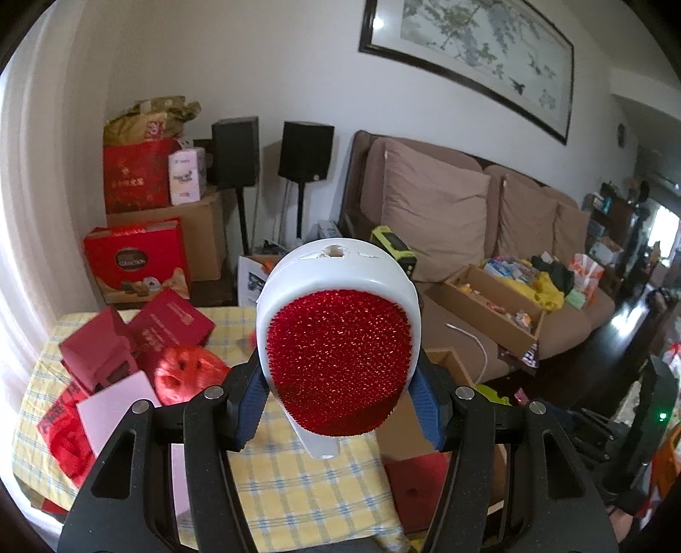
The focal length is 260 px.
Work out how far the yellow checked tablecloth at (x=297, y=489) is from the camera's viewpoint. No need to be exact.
It's 8 inches away.

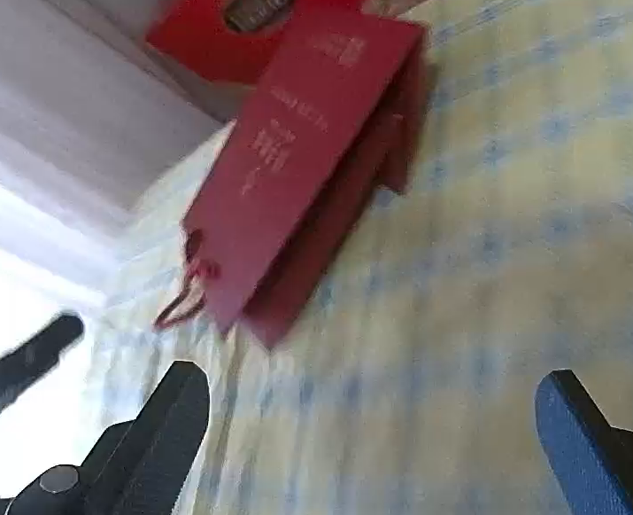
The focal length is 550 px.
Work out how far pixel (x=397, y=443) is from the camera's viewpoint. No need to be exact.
It's 7 inches away.

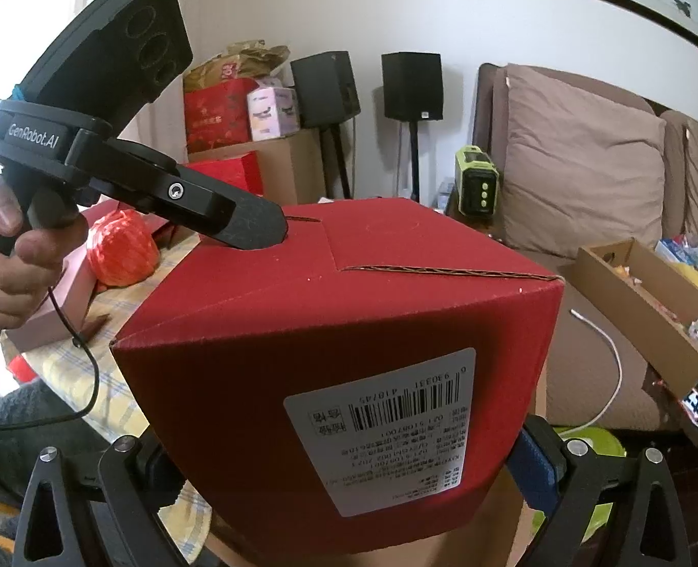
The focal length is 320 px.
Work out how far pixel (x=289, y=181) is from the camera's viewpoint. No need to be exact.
It's 32 inches away.

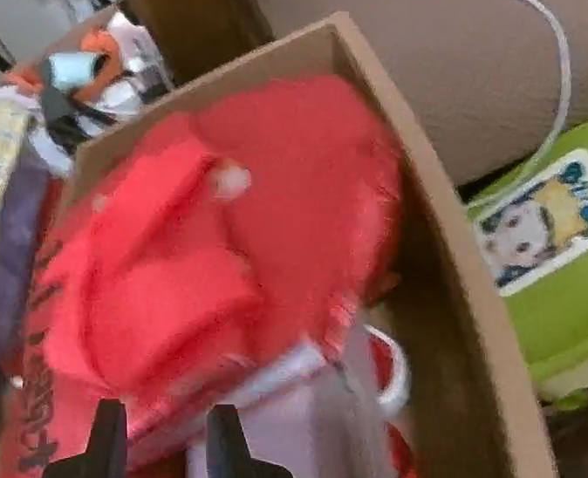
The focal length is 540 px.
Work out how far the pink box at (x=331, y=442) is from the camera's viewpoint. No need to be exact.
It's 6 inches away.

